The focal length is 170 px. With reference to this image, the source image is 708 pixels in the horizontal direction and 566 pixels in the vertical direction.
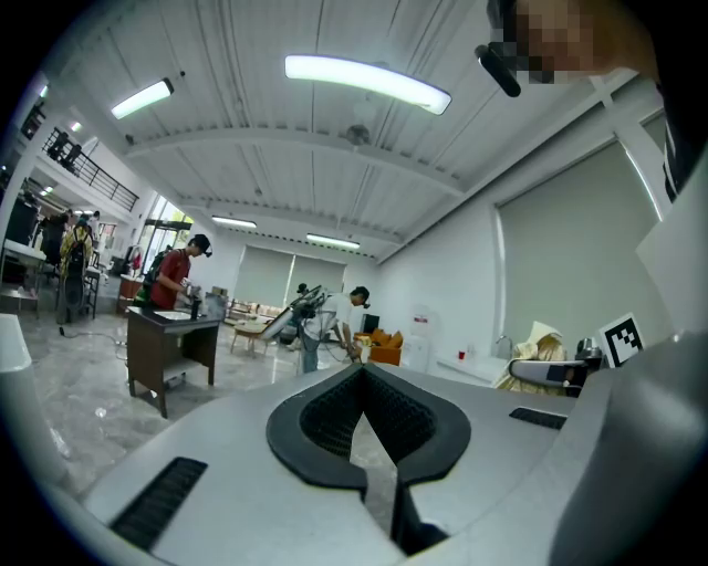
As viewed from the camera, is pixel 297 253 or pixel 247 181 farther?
pixel 297 253

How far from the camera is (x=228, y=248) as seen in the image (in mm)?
4224

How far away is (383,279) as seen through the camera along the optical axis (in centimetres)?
486.5

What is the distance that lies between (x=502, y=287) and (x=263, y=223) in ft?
16.02

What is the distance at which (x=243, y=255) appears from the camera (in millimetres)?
4366

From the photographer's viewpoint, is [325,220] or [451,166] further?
[325,220]

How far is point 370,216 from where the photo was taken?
10.312ft

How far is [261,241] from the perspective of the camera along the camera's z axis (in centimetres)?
447.2

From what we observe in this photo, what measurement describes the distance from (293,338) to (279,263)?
216.2 cm

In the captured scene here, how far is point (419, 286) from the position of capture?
292.9cm

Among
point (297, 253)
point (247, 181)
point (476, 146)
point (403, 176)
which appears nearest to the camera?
point (476, 146)

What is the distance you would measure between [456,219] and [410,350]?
2035 millimetres

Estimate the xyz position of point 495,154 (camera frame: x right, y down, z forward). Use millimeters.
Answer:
(1489, -1409, 1270)

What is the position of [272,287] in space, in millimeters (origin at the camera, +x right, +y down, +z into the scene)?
(-2472, 179, 4450)

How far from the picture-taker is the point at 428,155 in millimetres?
1588

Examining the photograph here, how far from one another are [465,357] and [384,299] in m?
3.15

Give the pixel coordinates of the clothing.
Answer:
[537, 343]

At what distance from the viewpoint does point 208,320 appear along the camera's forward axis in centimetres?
126.6
